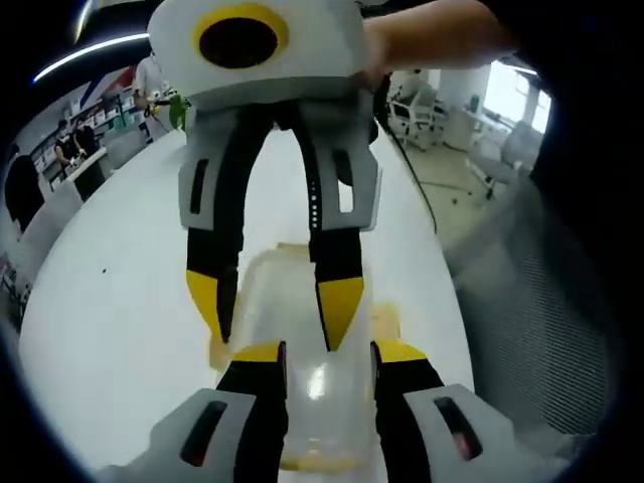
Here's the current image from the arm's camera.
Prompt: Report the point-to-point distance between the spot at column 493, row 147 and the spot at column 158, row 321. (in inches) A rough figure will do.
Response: 95 in.

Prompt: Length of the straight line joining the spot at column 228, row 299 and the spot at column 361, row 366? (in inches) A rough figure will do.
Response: 6 in.

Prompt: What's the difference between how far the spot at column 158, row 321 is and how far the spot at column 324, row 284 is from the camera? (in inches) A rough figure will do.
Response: 3 in.

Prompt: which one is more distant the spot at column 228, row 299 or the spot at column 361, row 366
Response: The spot at column 361, row 366.

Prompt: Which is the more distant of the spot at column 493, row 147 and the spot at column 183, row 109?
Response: The spot at column 493, row 147.

